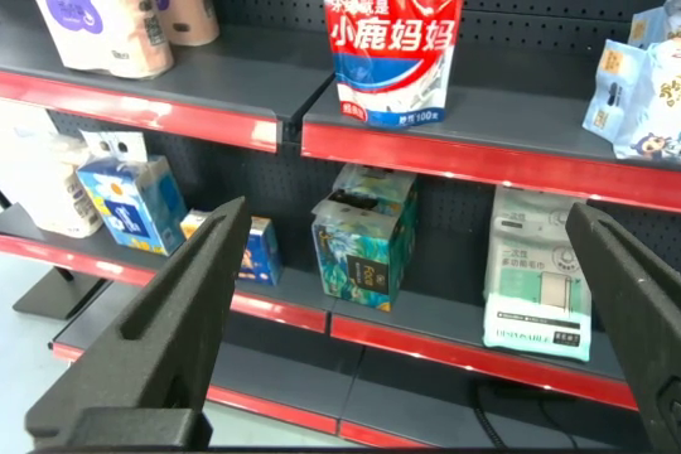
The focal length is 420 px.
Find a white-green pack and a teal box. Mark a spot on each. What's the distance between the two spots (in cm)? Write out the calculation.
White-green pack: at (536, 288), depth ≈ 71.3 cm
Teal box: at (133, 189), depth ≈ 72.5 cm
Difference in the image plane ≈ 72.0 cm
Depth difference = 72.5 - 71.3 = 1.2 cm
Total distance = sqrt(difference in the image plane^2 + depth difference^2) = sqrt(72.0^2 + 1.2^2) = 72.0 cm
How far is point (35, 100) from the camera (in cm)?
57.2
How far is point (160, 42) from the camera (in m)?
0.556
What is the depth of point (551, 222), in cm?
77.2
